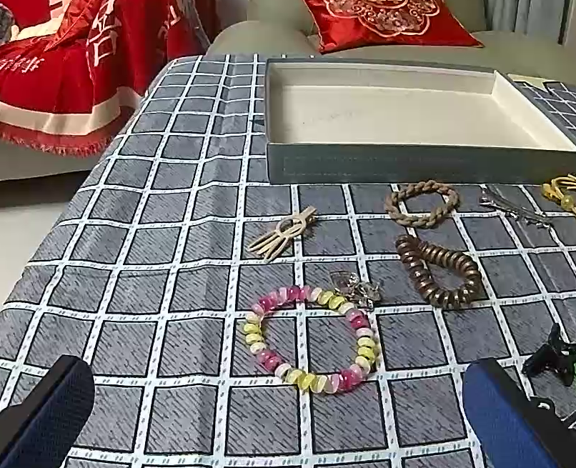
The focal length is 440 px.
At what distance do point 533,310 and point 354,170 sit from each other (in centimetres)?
16.7

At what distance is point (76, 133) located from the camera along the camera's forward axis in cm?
97.1

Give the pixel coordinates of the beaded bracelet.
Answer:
(314,341)

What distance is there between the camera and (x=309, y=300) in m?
0.248

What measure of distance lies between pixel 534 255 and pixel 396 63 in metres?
0.300

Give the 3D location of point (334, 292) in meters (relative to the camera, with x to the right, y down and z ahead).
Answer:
(0.027, 0.034, 0.253)

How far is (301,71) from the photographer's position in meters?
0.483

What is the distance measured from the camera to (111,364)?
0.704 ft

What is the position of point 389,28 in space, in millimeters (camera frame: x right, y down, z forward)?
(244, -488, 949)

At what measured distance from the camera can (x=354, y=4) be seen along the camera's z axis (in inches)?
38.42

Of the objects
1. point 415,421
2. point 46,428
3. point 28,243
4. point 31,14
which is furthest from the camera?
point 31,14

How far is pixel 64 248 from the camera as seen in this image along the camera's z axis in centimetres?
27.7

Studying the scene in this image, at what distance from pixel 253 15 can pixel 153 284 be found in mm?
1195

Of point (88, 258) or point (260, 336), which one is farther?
point (88, 258)

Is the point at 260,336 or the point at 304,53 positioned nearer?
the point at 260,336

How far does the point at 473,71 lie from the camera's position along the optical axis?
1.581ft

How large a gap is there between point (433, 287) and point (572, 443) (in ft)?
0.582

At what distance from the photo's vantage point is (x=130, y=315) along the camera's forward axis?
24.1cm
